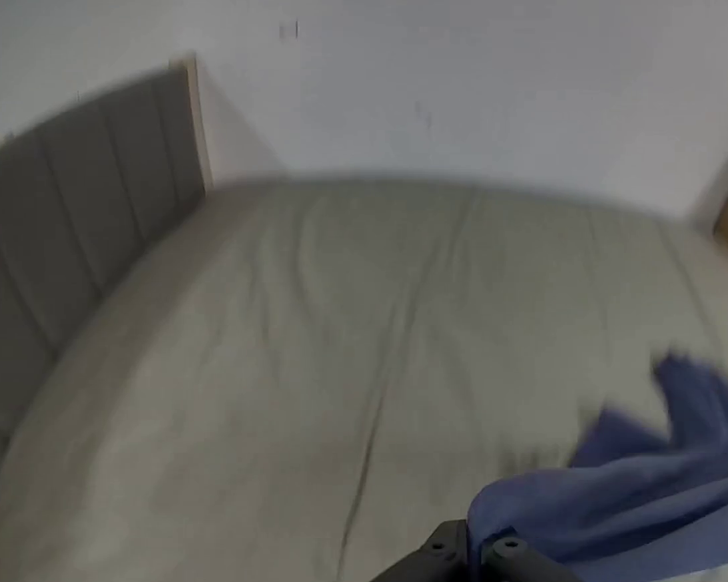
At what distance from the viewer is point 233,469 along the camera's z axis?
1.127 ft

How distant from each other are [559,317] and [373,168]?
0.667 metres

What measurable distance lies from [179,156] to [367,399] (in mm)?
810

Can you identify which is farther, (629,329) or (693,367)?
(629,329)

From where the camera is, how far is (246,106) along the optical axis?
36.90 inches

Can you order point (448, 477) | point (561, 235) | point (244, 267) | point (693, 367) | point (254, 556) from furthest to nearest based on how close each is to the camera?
1. point (561, 235)
2. point (244, 267)
3. point (693, 367)
4. point (448, 477)
5. point (254, 556)

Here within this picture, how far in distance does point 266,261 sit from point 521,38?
0.731 metres

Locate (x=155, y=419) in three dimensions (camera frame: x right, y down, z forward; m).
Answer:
(-0.256, 0.133, 0.400)

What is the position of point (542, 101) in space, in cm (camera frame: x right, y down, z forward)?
(39.2, -48.4, 79.4)

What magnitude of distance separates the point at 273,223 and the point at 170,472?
0.515m

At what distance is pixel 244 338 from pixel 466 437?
1.017ft

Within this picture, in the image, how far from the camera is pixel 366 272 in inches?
23.33

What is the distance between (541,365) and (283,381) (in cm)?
31.3

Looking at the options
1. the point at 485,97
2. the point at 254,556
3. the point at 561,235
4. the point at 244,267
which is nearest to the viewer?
the point at 254,556

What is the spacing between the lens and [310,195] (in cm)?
86.4

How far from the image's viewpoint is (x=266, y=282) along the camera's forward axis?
590 mm

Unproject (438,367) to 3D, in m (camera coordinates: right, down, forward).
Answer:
(0.086, 0.089, 0.430)

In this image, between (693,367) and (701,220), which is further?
(701,220)

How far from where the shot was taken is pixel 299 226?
2.410ft

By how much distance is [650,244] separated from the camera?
70.1 centimetres

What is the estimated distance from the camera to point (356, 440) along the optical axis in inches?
14.20

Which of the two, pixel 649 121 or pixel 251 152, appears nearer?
pixel 649 121

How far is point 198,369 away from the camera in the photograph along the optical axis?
457mm
